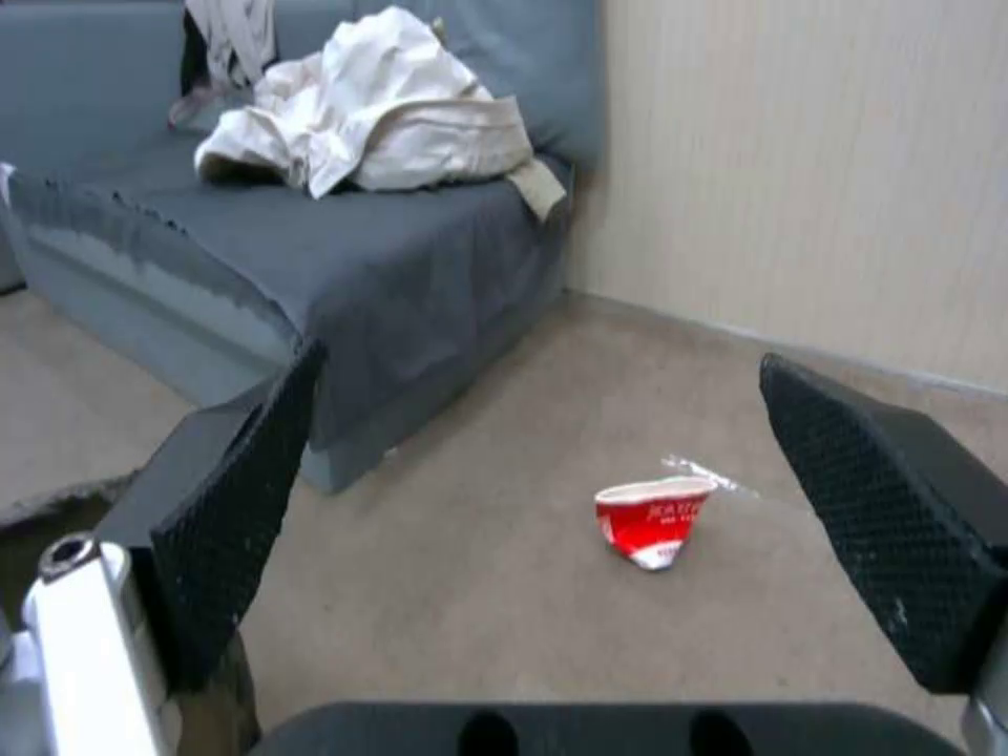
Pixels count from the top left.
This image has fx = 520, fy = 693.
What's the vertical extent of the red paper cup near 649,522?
Its top is 8.3 cm up.
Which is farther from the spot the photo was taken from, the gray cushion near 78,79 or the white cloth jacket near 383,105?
The gray cushion.
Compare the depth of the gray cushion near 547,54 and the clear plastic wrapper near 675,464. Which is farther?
The gray cushion is more distant.
